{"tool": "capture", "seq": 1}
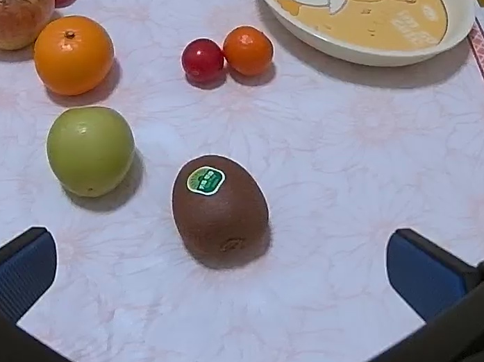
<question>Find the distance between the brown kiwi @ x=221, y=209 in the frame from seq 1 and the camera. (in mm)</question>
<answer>277</answer>
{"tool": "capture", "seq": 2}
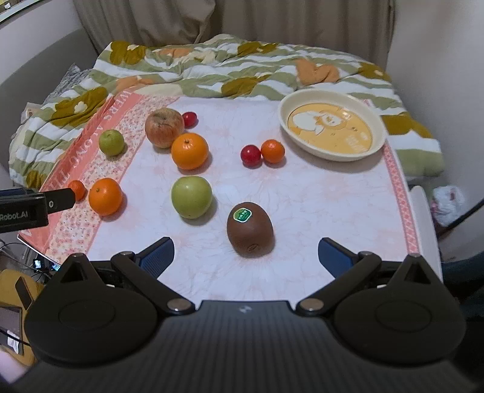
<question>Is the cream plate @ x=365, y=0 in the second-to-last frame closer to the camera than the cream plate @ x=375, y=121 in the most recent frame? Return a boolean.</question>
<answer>False</answer>
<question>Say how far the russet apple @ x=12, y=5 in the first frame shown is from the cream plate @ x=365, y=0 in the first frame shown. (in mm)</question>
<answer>300</answer>
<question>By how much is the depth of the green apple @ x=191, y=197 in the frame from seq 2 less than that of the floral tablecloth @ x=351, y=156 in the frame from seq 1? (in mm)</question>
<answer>77</answer>
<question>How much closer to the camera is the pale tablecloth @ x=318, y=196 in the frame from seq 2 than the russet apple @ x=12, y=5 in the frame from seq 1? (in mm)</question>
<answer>56</answer>
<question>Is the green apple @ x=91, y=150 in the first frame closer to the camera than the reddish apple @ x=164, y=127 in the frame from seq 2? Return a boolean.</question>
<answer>True</answer>
